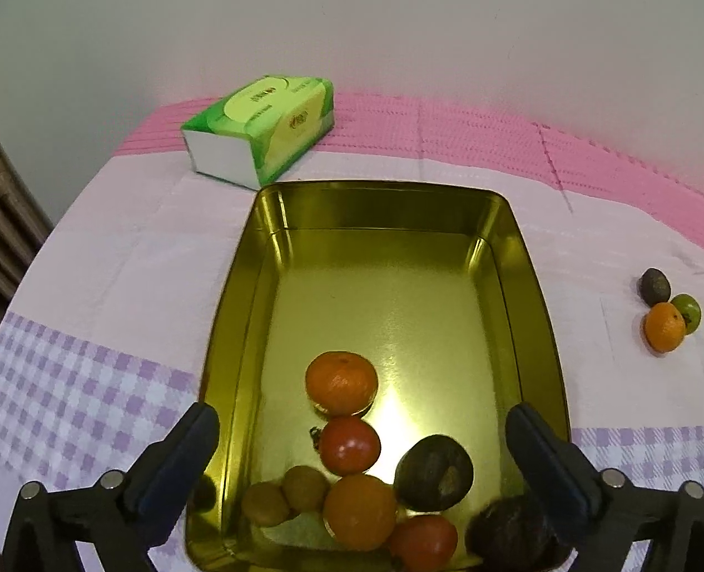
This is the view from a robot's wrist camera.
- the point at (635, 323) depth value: 21.5 cm.
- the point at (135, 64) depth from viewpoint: 38.6 cm.
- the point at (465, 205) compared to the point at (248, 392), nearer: The point at (248, 392).
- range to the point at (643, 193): 31.9 cm.
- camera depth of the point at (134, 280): 24.5 cm.
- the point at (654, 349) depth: 19.7 cm.
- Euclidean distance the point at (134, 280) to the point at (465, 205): 26.7 cm.
